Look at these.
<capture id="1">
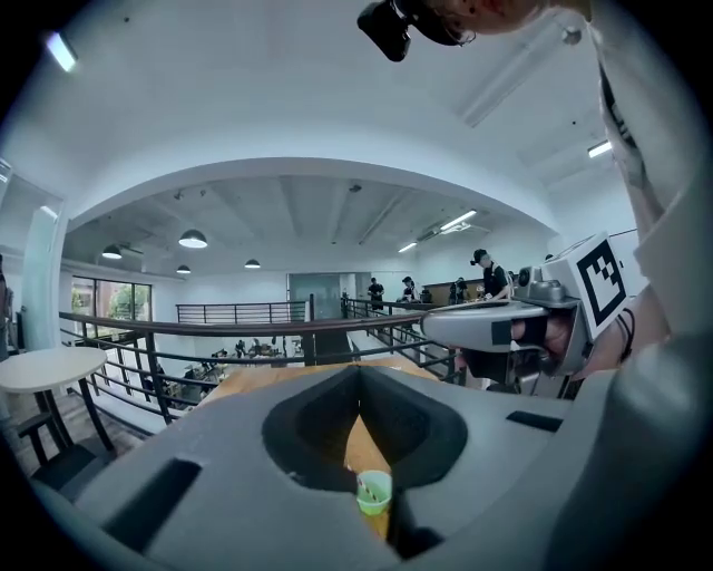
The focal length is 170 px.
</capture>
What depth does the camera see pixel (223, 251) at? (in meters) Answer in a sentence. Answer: Judging by eye, pixel (223, 251) is 5.65 m from the camera.
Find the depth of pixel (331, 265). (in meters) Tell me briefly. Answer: Pixel (331, 265) appears at a camera distance of 6.64 m.
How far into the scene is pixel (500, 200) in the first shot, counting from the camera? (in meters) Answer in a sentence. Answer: From the lens, pixel (500, 200) in the first shot is about 1.54 m away.
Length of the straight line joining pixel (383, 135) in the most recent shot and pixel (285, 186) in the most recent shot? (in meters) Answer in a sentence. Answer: Going straight from pixel (383, 135) in the most recent shot to pixel (285, 186) in the most recent shot covers 3.08 m.
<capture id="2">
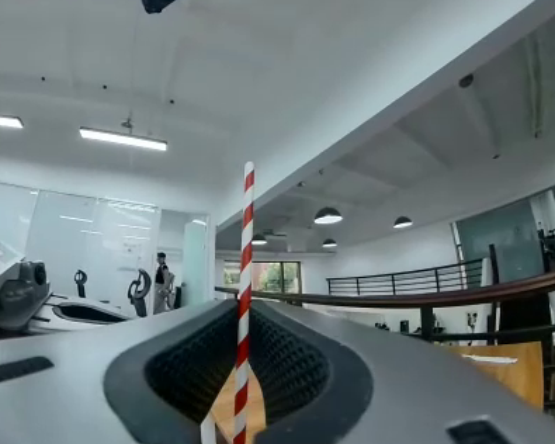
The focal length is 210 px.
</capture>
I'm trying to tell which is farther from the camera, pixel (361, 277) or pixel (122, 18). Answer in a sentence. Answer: Looking at pixel (361, 277) and pixel (122, 18), the one further back is pixel (361, 277).
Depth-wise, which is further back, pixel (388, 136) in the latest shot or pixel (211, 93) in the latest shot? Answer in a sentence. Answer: Of pixel (388, 136) in the latest shot and pixel (211, 93) in the latest shot, the one with the larger depth is pixel (388, 136) in the latest shot.
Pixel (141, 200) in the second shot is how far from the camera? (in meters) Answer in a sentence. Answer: In camera coordinates, pixel (141, 200) in the second shot has a depth of 3.34 m.
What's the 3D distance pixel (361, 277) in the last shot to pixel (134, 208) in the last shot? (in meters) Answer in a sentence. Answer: The distance from pixel (361, 277) in the last shot to pixel (134, 208) in the last shot is 7.47 m.
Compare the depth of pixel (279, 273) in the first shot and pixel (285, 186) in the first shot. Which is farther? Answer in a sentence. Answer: Checking pixel (279, 273) in the first shot against pixel (285, 186) in the first shot, the farther from the camera turns out to be pixel (279, 273) in the first shot.
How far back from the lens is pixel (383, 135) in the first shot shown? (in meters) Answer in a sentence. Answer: Pixel (383, 135) in the first shot shown sits 1.21 m from the camera.
